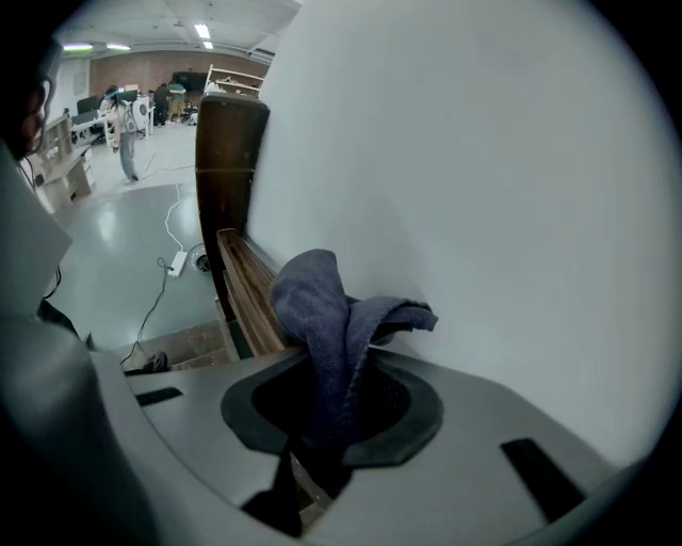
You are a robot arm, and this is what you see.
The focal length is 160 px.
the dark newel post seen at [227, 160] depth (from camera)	28 centimeters
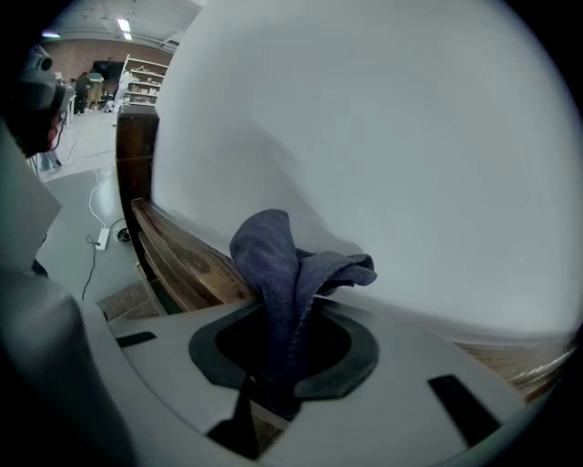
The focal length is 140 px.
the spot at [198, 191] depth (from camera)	25 centimeters
